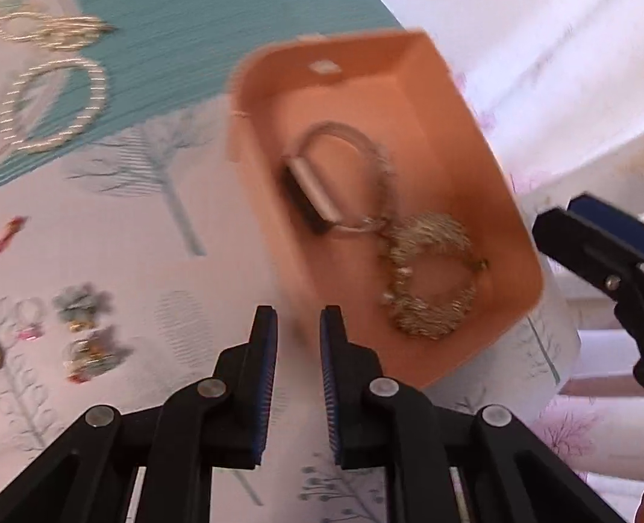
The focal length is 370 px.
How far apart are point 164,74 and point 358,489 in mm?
268

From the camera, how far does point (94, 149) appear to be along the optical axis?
6.70 inches

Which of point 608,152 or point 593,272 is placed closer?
point 593,272

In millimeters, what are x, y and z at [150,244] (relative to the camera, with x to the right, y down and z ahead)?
(-86, -7, 173)

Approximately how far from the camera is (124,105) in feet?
0.585

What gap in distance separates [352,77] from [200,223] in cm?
12.6

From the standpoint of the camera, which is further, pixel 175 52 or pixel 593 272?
pixel 175 52

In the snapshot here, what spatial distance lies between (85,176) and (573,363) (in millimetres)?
362

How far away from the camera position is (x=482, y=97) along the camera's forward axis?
0.400 meters

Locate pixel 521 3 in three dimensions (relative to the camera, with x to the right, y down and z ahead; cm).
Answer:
(20.4, -24.4, 25.8)

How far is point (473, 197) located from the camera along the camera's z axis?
21.2cm

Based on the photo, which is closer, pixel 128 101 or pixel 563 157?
pixel 128 101

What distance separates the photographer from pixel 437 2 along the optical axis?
318 mm

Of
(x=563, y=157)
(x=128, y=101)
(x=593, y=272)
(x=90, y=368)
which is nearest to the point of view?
(x=593, y=272)

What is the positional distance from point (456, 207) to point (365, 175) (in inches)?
2.54

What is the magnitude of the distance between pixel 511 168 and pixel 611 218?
23.9cm

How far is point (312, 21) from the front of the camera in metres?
0.224

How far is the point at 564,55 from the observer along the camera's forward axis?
231mm

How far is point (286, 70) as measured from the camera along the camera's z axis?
0.560ft

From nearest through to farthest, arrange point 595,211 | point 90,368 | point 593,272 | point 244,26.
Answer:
point 593,272 < point 595,211 < point 90,368 < point 244,26

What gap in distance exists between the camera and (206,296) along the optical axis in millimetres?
177

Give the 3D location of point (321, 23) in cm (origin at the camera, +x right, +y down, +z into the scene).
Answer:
(0.2, -16.9, 22.6)

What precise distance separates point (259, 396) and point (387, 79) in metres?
0.213
